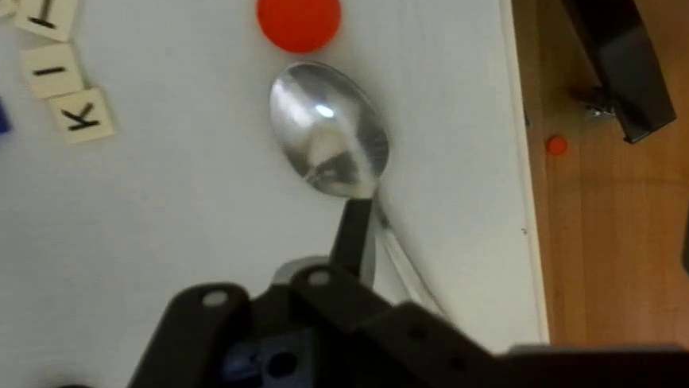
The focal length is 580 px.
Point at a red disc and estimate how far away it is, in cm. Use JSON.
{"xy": [297, 0], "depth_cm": 22.9}
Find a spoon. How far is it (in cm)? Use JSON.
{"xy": [326, 119], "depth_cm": 22.0}
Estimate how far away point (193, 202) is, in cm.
24.2
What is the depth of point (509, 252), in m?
0.27
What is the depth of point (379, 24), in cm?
23.6
